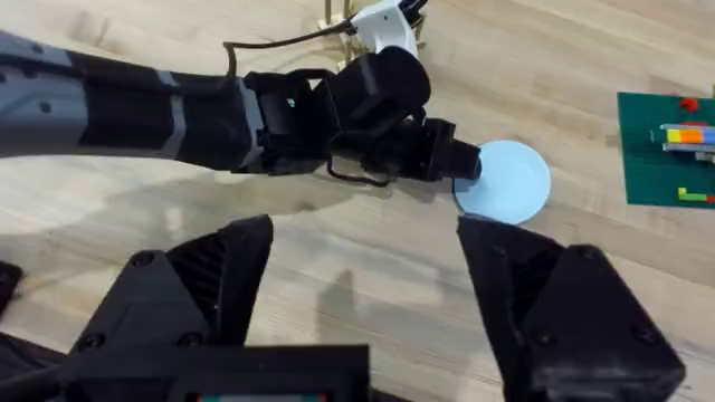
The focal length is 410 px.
Prompt: please estimate depth for the pale sky-blue plate seen at (508, 182)
Measure in inches.
Response: 20.5

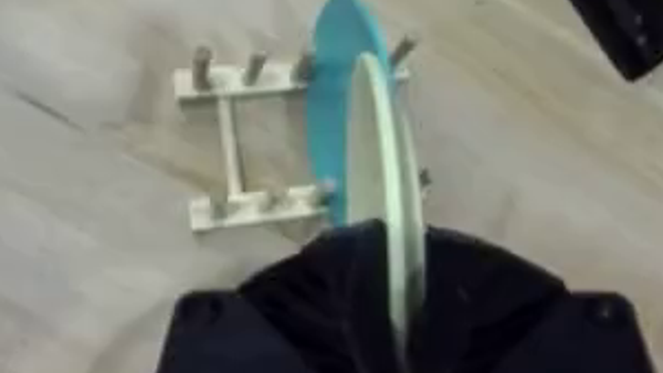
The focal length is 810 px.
Prompt: please estimate depth for the surface at (586, 186)
Measure in inches.
Response: 18.6

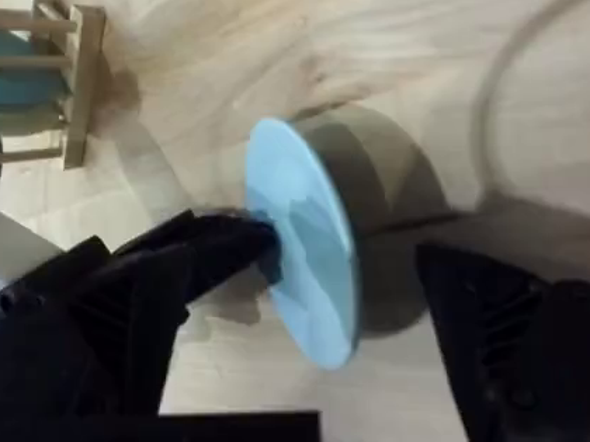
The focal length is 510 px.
Prompt: please estimate depth for the pale blue plate seen at (302, 242)
Measure in inches.
Response: 9.3

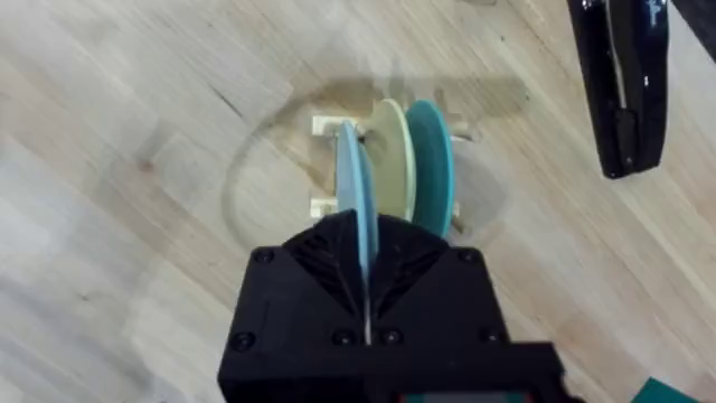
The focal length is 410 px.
Prompt: please estimate depth for the black stapler seen at (621, 78)
Measure in inches.
Response: 12.5

